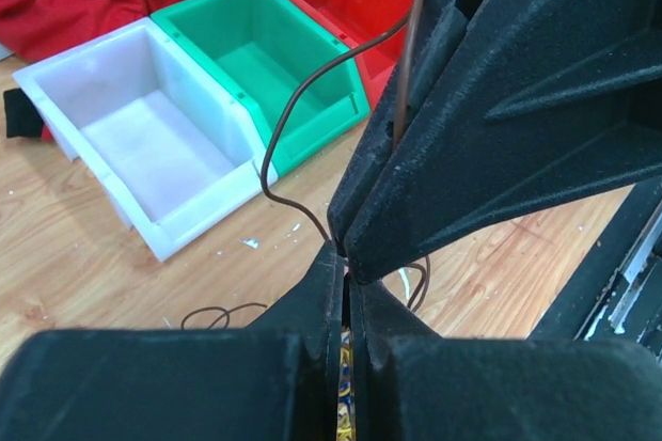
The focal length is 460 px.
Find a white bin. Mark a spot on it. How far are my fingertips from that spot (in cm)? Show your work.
Where the fingertips would meet: at (346, 256), depth: about 14.9 cm
White bin: at (141, 116), depth: about 44.5 cm
Forward = object depth - fingertip depth = 44.5 - 14.9 = 29.6 cm
Right of the fingertips: about -20.0 cm
Down from the fingertips: about -9.8 cm
Straight-line distance = sqrt(forward^2 + right^2 + down^2) = sqrt(29.6^2 + (-20.0)^2 + (-9.8)^2) = 37.0 cm
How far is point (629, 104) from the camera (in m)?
0.099
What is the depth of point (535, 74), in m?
0.079
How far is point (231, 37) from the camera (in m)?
0.493
